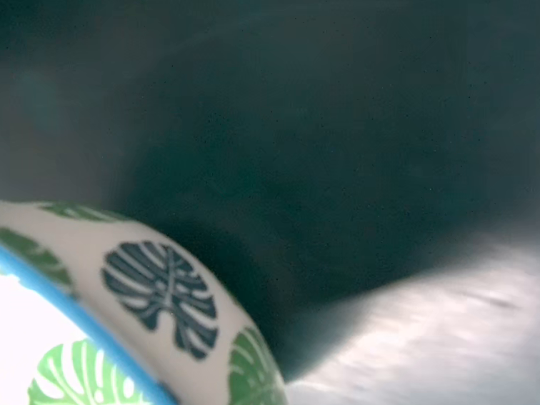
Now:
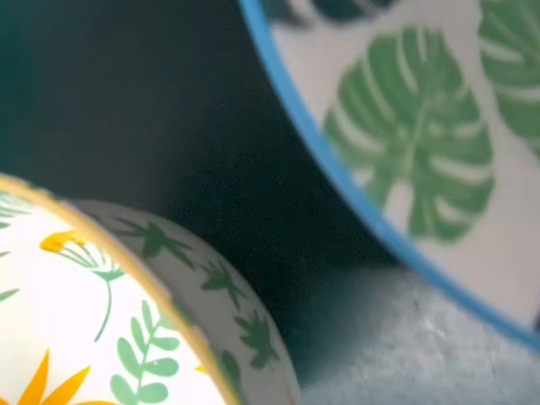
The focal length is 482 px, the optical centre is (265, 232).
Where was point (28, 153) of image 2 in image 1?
out of view
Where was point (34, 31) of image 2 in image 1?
out of view
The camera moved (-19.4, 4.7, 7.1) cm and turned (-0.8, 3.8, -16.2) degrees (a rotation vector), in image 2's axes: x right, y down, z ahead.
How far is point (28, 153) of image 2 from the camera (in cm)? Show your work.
Match in image 1: out of view, so can't triangulate
Depth by eye ≈ 16.9 cm
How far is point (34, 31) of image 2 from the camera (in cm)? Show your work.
Match in image 1: out of view, so can't triangulate
Depth by eye ≈ 15.4 cm
